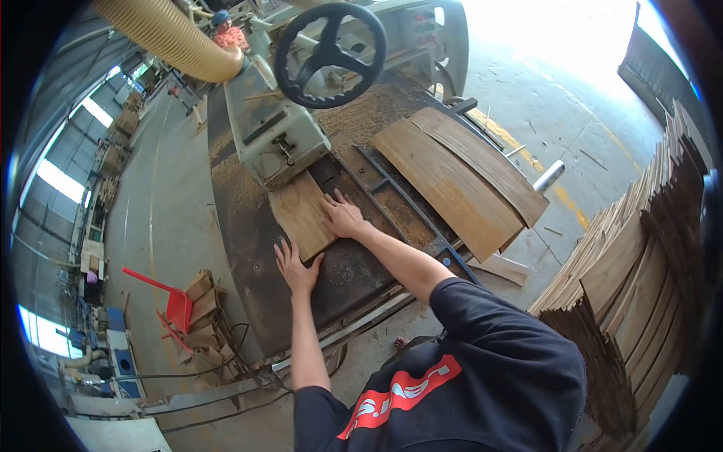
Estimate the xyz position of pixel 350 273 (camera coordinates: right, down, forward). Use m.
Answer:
(-0.041, 0.119, 0.620)

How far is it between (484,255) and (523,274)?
3.529 feet

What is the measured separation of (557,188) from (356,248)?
1.668 metres

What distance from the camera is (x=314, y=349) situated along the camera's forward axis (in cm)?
43.0

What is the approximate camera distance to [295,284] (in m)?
0.566

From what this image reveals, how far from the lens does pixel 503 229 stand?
0.509 meters

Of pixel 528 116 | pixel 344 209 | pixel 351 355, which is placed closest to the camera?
pixel 344 209

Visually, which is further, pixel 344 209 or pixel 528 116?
pixel 528 116

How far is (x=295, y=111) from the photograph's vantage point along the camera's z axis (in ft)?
1.855

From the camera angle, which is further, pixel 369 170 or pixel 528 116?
pixel 528 116

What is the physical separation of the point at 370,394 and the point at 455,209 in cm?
46.7

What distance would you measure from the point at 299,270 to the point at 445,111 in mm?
723

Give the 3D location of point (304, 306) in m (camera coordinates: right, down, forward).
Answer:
(-0.146, 0.185, 0.520)

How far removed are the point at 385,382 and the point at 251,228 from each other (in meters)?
0.664

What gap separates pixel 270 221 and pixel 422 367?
643mm

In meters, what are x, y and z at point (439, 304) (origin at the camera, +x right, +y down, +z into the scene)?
(0.106, 0.109, 0.312)

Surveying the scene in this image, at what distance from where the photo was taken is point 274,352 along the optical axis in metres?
0.636

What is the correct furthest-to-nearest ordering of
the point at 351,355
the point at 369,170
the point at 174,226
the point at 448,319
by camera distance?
1. the point at 174,226
2. the point at 351,355
3. the point at 369,170
4. the point at 448,319

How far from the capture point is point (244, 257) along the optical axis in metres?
0.717

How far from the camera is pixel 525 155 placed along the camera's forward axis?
1468 millimetres

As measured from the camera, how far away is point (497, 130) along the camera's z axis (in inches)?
62.54

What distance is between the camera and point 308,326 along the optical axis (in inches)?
18.89

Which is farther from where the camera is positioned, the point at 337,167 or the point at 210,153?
the point at 210,153
